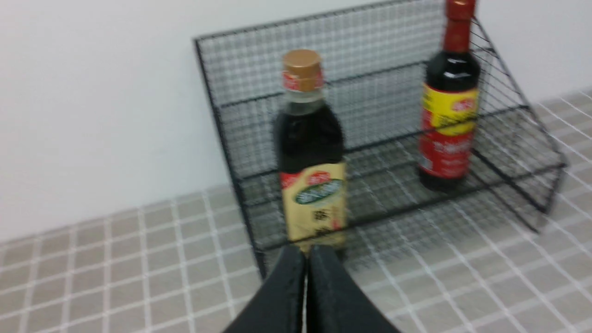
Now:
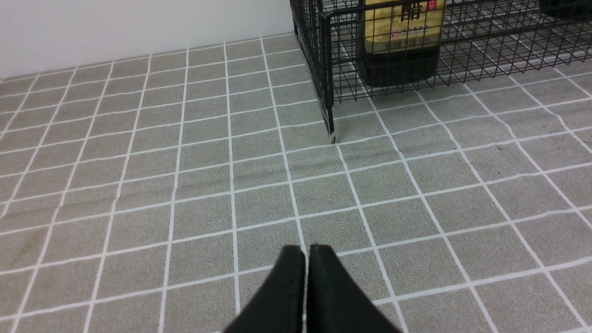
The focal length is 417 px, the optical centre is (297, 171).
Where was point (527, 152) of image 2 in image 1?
[420, 321]
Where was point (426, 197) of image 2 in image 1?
out of view
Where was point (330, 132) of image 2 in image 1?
hidden
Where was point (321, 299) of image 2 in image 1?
on the gripper
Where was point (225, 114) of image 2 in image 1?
[179, 291]
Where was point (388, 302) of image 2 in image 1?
out of view
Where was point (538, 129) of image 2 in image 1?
[425, 295]
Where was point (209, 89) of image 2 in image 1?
[162, 259]
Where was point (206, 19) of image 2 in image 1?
[153, 185]
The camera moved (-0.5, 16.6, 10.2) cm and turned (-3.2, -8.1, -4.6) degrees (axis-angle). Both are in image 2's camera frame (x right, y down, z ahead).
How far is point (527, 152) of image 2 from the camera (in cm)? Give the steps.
Match in image 1: (420, 321)
Lens distortion: small
Without the rotation = (420, 321) rotated by (3.2, 8.1, 4.6) degrees = (472, 314)
Disparity in y = 314 - 152 = 162 px
Pixels from centre = 314 - 171 = 143 px
Depth = (focal length * move down - pixels from centre * move ahead) / disparity = (417 * 16.6 - 143 * 10.2) / 162 = (6922.2 - 1458.6) / 162 = 5463.6 / 162 = 33.7 cm
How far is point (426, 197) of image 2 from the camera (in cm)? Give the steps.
Match in image 1: out of view, so can't triangulate
Depth: about 31.6 cm
